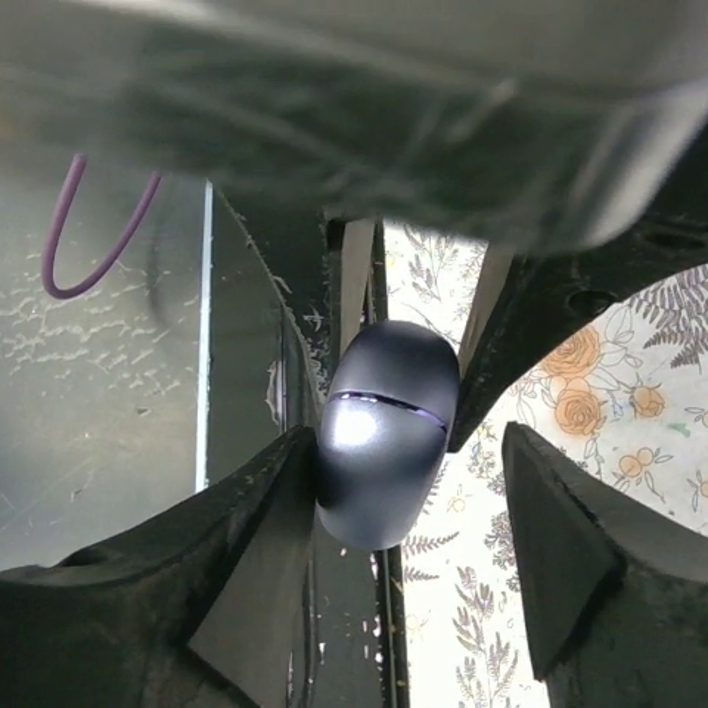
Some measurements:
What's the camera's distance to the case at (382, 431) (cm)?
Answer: 13 cm
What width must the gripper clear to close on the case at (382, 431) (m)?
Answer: 0.03 m
